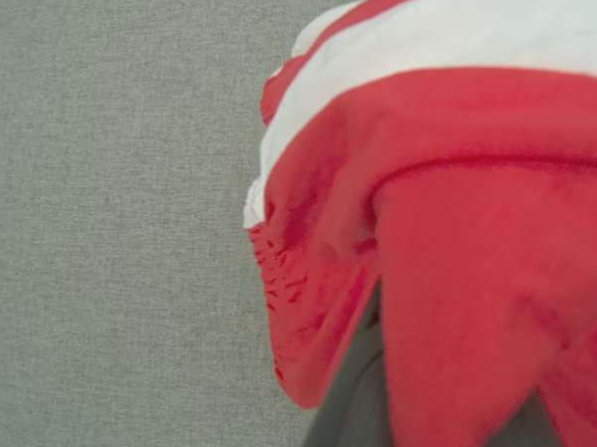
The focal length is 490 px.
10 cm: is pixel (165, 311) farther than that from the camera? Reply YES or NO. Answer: YES.
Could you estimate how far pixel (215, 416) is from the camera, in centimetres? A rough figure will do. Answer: 24 cm.
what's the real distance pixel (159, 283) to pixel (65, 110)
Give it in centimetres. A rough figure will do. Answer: 11 cm.
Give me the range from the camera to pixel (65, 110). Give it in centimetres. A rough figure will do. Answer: 29 cm.
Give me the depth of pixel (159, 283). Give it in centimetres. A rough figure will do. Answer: 25 cm.
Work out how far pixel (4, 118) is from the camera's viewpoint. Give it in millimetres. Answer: 303 mm.
